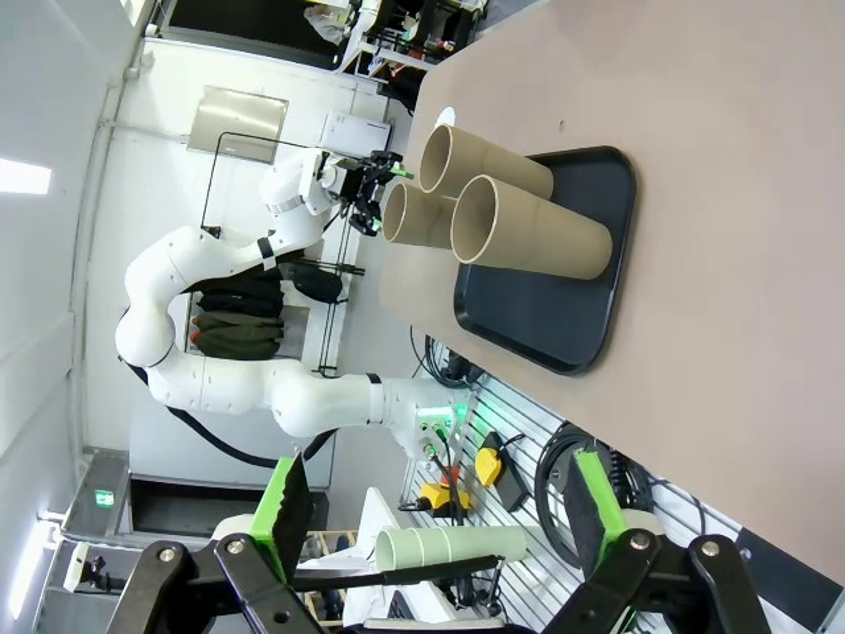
How far is the tan tumbler at (506, 227) to the black tray at (549, 320)? (in inches) -> 7.7 inches
What's the grasp width for the tan tumbler at (506, 227)? (in inches) -> 2.8 inches
What is the depth value of the cup at (417, 217)? (in inches) -> 24.5 inches
